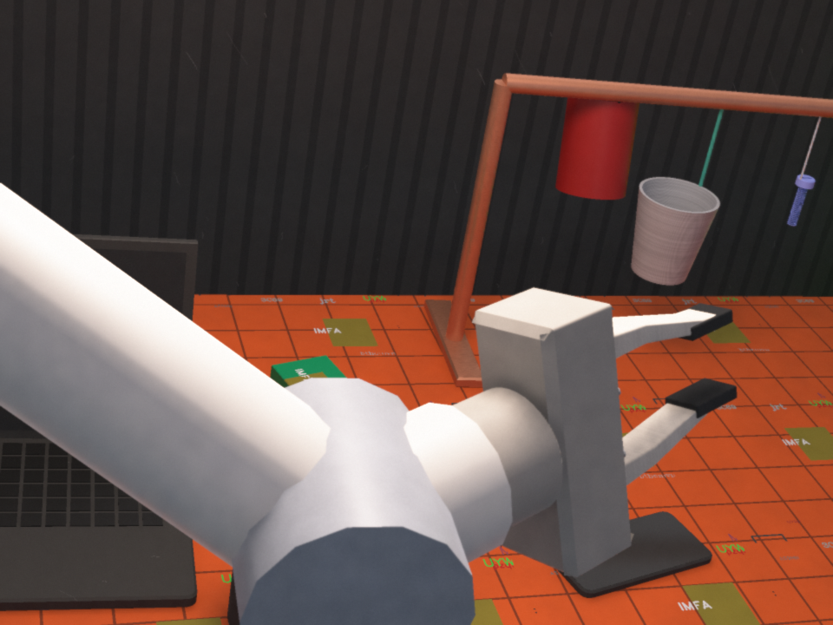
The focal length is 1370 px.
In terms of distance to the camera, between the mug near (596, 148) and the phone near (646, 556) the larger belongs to the mug.
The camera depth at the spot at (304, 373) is one hundred twenty-seven centimetres.
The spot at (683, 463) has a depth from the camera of one hundred thirty-three centimetres.
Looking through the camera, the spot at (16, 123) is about one hundred sixty-four centimetres away.
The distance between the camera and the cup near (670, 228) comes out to one hundred thirty-six centimetres.
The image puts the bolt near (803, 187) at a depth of one hundred forty-three centimetres.
